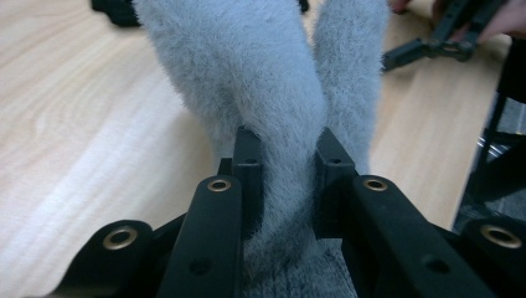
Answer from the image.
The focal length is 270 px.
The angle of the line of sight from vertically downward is 26 deg.
